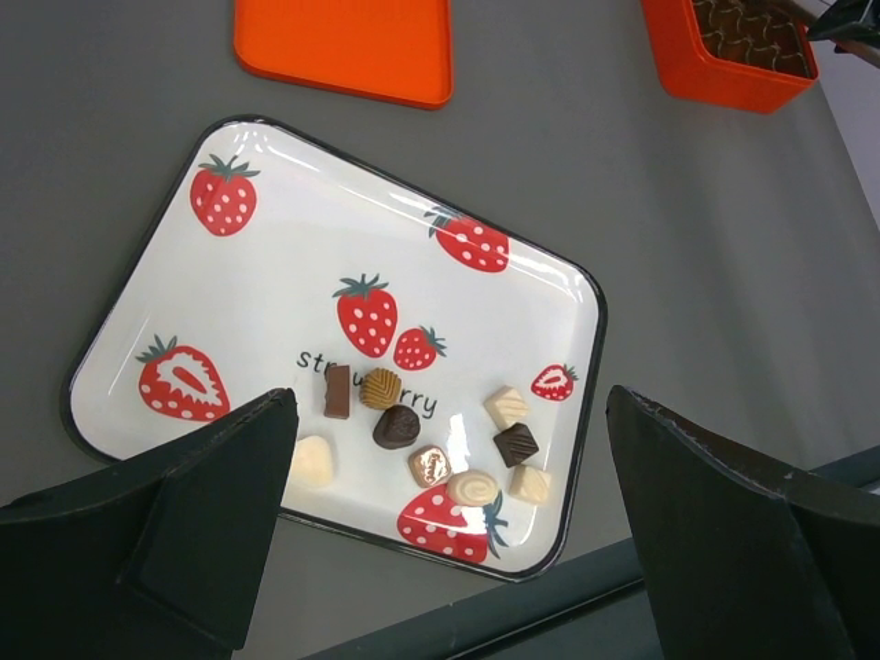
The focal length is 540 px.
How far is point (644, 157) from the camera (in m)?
0.558
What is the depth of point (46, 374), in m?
0.325
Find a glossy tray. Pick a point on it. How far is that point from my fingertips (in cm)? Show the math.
Where the fingertips would meet: at (450, 400), depth ~ 14.9 cm
Glossy tray: at (275, 275), depth ~ 38.8 cm
Ahead = object depth - fingertip depth = 38.8 - 14.9 = 23.9 cm
Right of the fingertips ~ -12.5 cm
Down from the fingertips ~ -5.9 cm
Straight-line distance = sqrt(ahead**2 + right**2 + down**2) = sqrt(23.9**2 + (-12.5)**2 + (-5.9)**2) = 27.6 cm
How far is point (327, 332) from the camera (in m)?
0.392
